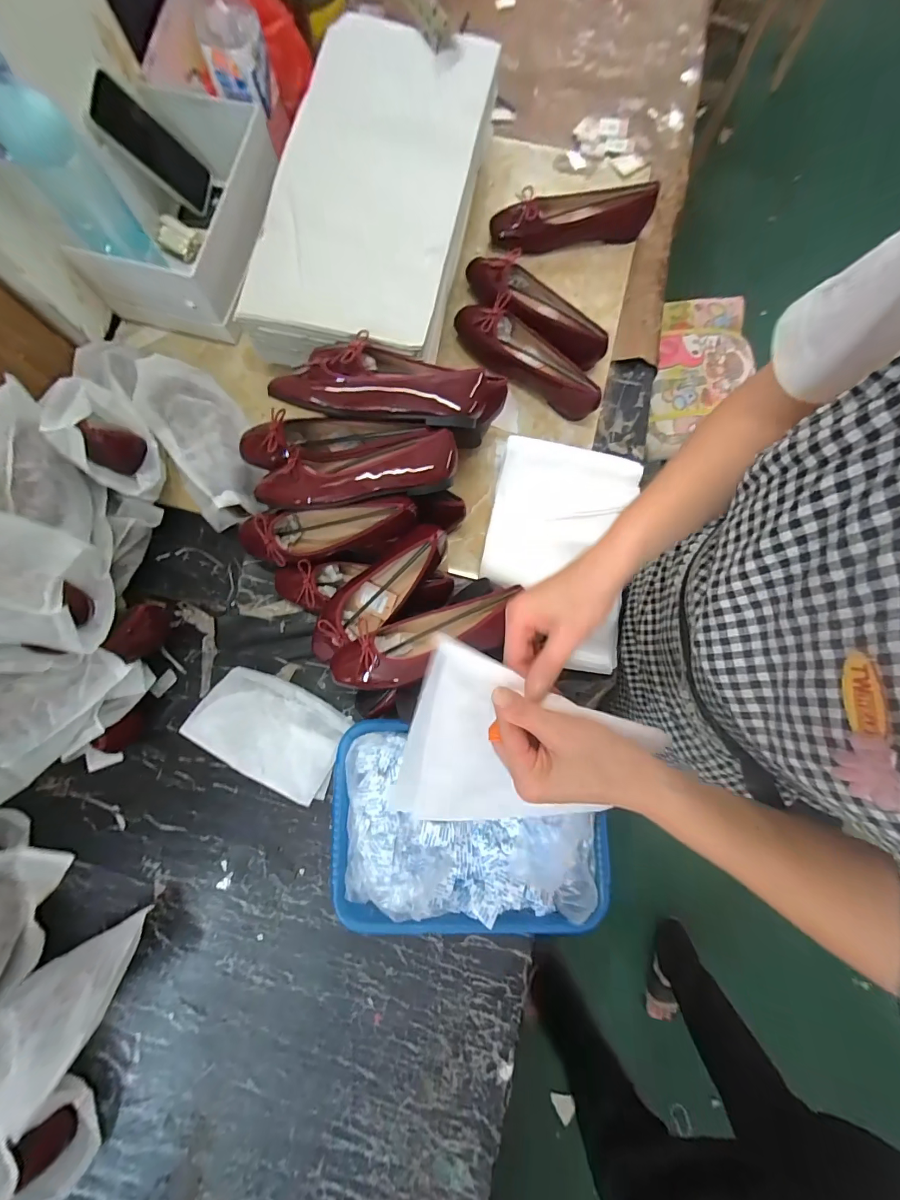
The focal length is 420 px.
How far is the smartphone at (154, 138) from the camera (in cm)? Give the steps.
Edges: (91, 91), (210, 203)
Actual size across the view ~ 24.6 cm
Size in the image = sqrt((210 - 91)**2 + (203 - 91)**2) = 163 px
Depth = focal length * actual size / size in the image = 420 * 24.6 / 163 = 63.4 cm
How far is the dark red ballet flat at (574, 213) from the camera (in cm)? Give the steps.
Edges: (489, 232), (653, 211)
Actual size across the view ~ 27.3 cm
Size in the image = sqrt((653 - 489)**2 + (232 - 211)**2) = 165 px
Depth = focal length * actual size / size in the image = 420 * 27.3 / 165 = 69.5 cm
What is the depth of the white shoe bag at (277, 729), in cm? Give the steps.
Edges: (189, 714), (327, 788)
Actual size across the view ~ 21.4 cm
Size in the image = sqrt((327 - 189)**2 + (788 - 714)**2) = 157 px
Depth = focal length * actual size / size in the image = 420 * 21.4 / 157 = 57.2 cm
